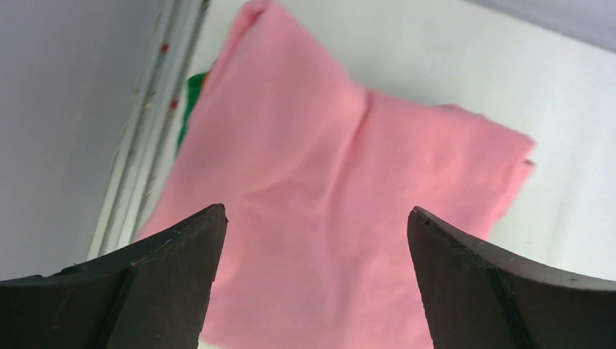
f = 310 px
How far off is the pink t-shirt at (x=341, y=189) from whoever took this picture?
22.6 centimetres
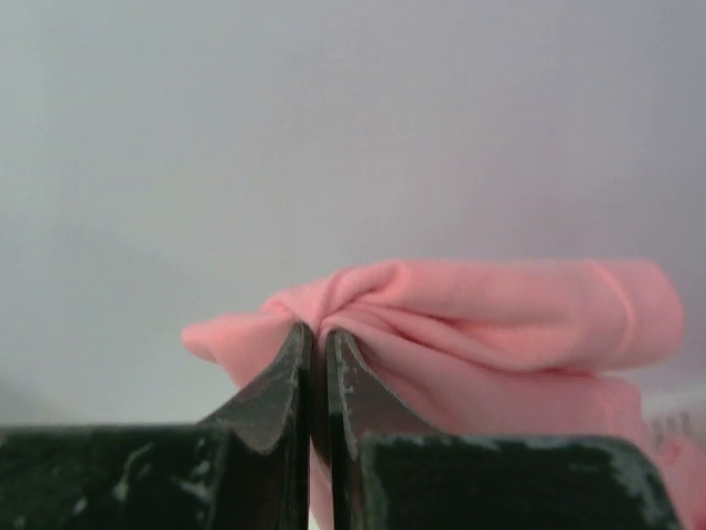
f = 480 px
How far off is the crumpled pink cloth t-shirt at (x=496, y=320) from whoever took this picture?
16.6 centimetres
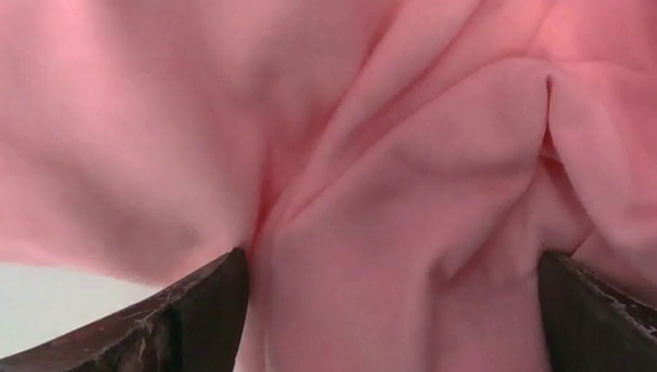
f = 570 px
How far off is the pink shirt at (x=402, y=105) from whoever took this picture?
14.0 centimetres
